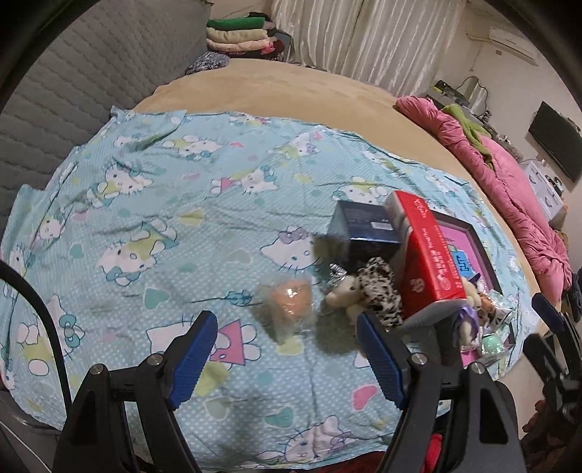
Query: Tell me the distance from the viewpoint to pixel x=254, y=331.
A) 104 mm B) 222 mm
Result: B) 222 mm
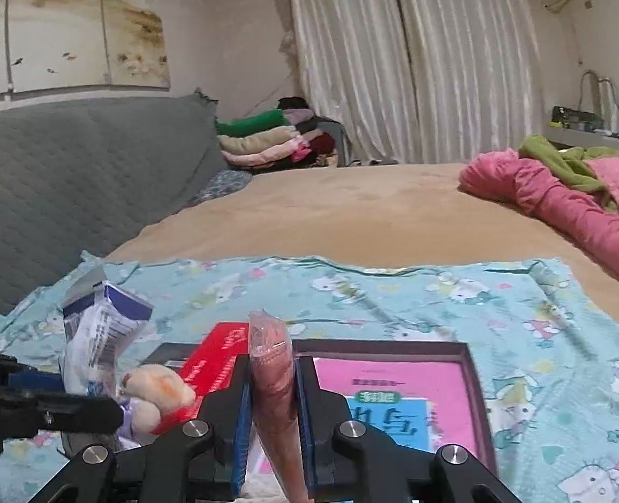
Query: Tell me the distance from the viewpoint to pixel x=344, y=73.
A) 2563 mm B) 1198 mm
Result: A) 2563 mm
